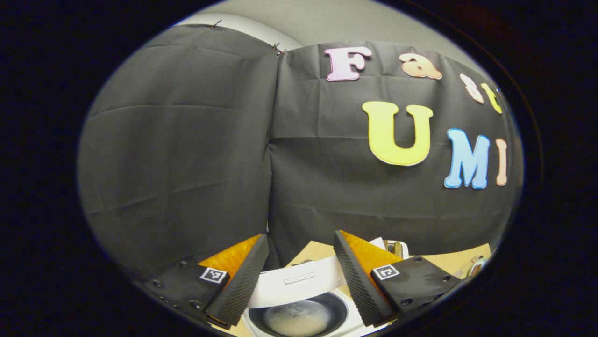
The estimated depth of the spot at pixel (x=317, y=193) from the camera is 28 in.
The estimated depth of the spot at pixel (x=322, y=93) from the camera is 27 in.
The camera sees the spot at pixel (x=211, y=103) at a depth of 21 in.
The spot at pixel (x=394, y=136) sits 21 in from the camera.
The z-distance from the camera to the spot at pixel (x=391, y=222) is 22 in.
